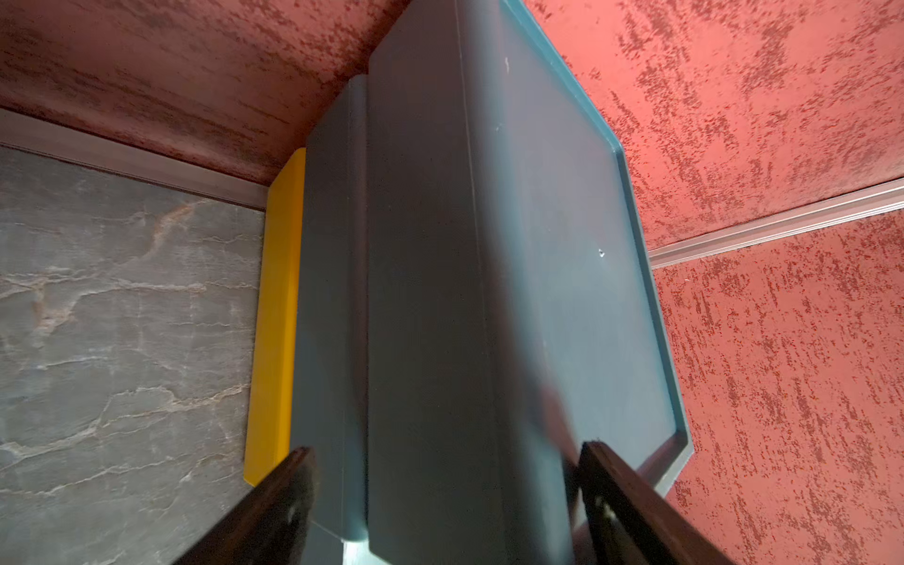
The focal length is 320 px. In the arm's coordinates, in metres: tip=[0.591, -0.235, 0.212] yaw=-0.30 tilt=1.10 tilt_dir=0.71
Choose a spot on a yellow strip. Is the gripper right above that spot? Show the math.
Yellow strip: at (278, 301)
Going straight down, the gripper lands at: (448, 459)
Gap right in the picture: about -0.014 m
Gap up in the picture: about 0.076 m
Picture right, in the arm's axes = (cos(yaw), sin(yaw)) = (cos(-0.30), sin(-0.30)) = (0.955, -0.296)
Picture up, in the arm's axes = (-sin(yaw), cos(yaw)) = (0.296, 0.955)
Move = gap right * picture right + gap up * picture up = -0.014 * (0.955, -0.296) + 0.076 * (0.296, 0.955) = (0.009, 0.077) m
New position = tip + move = (0.591, -0.235) + (0.009, 0.077) = (0.600, -0.158) m
Length of the move = sqrt(0.009^2 + 0.077^2) = 0.078 m
Lined up (within 0.02 m)? 0.078 >= 0.02, so no
